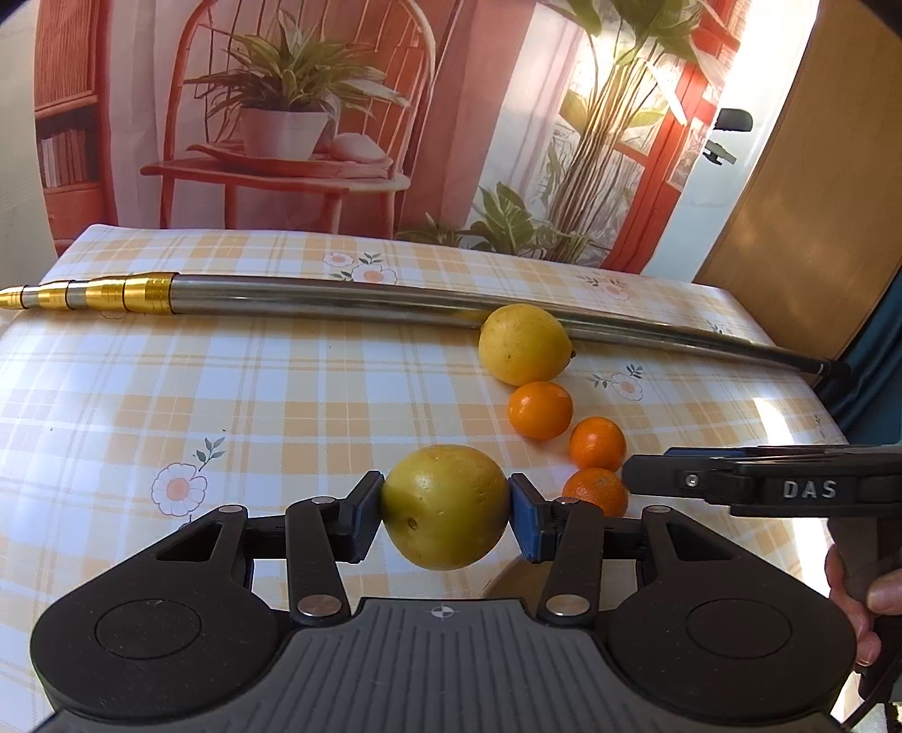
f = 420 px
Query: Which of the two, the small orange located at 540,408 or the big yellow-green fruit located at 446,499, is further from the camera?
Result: The small orange
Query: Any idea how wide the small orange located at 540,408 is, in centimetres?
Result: 4.0 cm
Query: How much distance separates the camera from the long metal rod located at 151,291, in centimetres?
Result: 23.6 cm
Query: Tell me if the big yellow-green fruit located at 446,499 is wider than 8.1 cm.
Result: No
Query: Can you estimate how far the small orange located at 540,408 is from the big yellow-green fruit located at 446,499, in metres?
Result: 0.140 m
